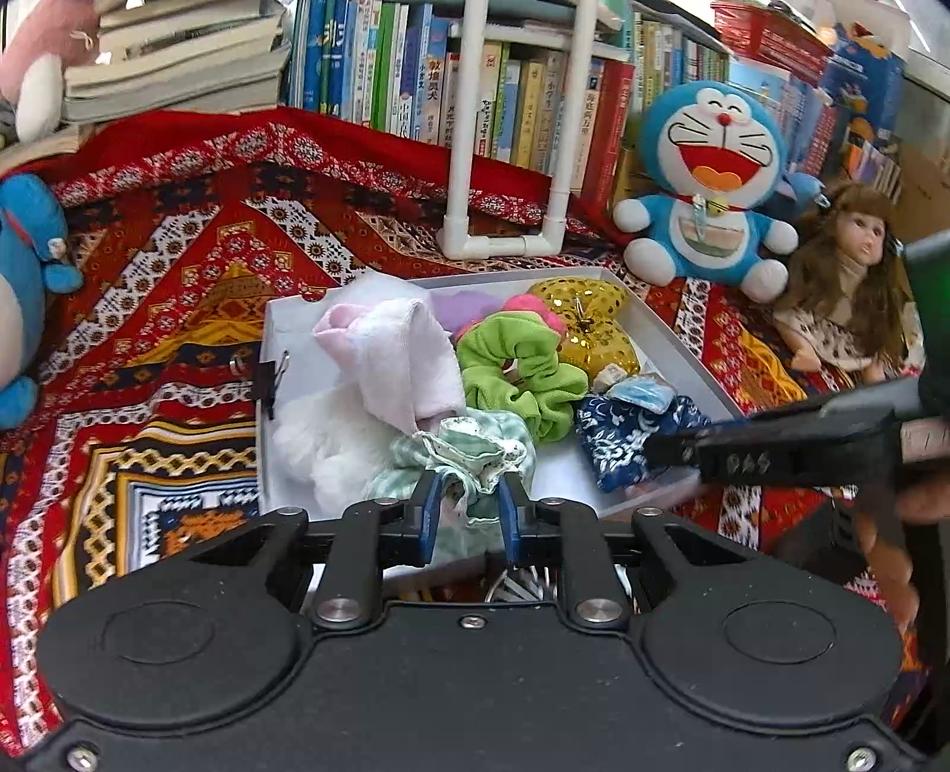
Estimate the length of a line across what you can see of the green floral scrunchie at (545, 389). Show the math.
Physical size: about 8.0 cm
Opposite edges: (461, 338), (578, 399)
Apparent size = sqrt((578 - 461)^2 + (399 - 338)^2) = 132 px
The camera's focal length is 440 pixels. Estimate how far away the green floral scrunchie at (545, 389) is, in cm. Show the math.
Distance = focal length * physical size / apparent size = 440 * 8.0 / 132 = 26.7 cm
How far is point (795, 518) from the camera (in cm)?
24.3
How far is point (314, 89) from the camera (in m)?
0.30
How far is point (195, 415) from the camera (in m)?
0.25
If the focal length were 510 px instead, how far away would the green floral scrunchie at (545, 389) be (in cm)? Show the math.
Distance = focal length * physical size / apparent size = 510 * 8.0 / 132 = 30.9 cm
